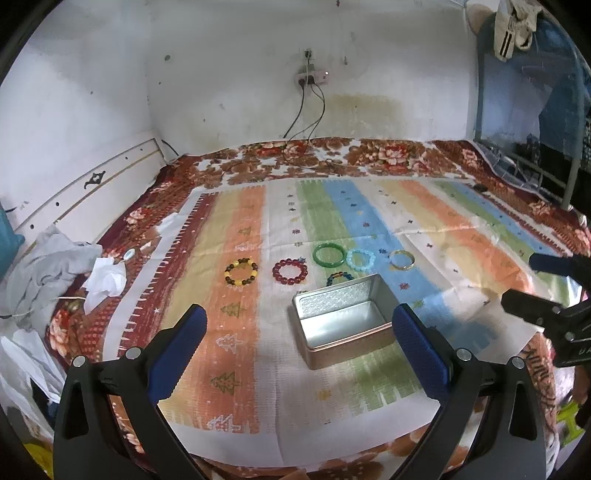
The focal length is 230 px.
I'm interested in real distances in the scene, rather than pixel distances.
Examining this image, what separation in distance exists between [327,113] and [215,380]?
1315mm

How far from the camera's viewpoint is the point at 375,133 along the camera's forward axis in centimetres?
120.3

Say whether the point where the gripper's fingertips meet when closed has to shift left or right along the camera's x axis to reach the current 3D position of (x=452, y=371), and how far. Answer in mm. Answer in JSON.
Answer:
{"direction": "right", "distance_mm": 53}

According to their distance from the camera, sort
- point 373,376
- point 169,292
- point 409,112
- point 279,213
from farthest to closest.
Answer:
point 409,112, point 279,213, point 169,292, point 373,376

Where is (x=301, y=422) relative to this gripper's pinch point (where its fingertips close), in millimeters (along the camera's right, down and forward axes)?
(3, 190, 90)

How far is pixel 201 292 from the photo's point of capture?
0.419 m

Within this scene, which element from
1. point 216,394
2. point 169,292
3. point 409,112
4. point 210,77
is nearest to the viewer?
point 216,394

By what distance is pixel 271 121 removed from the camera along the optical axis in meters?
1.162

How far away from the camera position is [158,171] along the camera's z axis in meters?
1.078

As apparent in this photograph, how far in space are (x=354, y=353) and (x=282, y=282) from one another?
0.207m

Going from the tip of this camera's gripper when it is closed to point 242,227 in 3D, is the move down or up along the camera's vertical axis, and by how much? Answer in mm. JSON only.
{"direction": "up", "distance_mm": 81}

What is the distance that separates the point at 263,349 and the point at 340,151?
1.076 meters

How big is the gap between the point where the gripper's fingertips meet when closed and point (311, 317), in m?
0.242

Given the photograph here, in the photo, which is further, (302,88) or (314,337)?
(302,88)

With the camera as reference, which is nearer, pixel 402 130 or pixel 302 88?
pixel 302 88

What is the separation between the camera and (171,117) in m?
1.079

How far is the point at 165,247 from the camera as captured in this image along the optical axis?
56.2 centimetres

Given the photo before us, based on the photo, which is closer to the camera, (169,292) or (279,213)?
(169,292)

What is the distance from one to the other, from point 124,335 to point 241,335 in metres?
0.236

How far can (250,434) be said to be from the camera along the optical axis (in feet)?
0.669

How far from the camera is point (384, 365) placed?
282 mm

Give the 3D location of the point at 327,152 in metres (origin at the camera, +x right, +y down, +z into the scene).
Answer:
(0.147, -0.484, 1.135)

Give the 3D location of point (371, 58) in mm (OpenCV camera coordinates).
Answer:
(416, -1066, 933)

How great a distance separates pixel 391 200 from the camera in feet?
2.379

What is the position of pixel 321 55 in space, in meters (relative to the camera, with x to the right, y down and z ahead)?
(0.120, -1.038, 0.934)

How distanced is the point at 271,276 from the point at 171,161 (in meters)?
1.111

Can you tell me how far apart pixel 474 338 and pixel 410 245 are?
291mm
